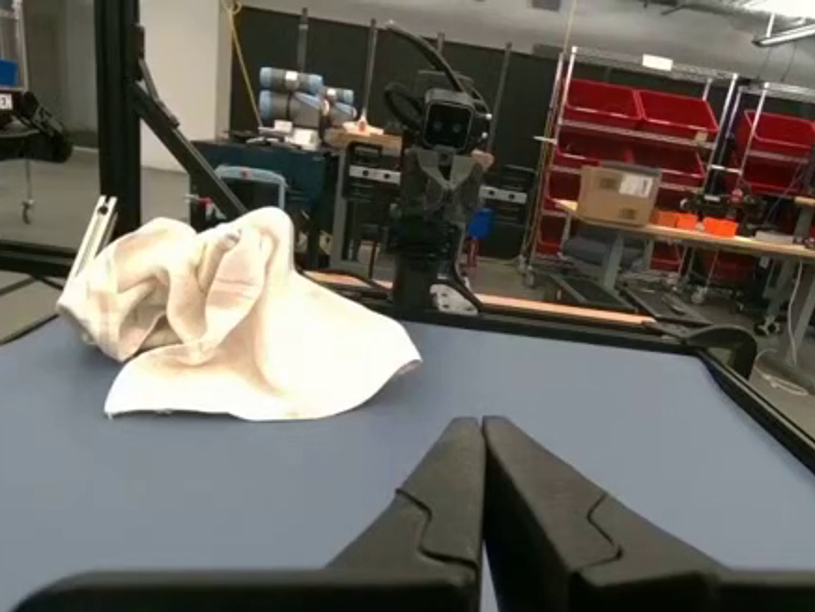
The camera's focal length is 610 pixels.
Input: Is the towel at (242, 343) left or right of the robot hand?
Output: left
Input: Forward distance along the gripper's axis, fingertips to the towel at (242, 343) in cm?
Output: about 39.6cm
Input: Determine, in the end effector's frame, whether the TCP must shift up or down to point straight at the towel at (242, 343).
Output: down
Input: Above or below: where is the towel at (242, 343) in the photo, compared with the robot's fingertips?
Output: above
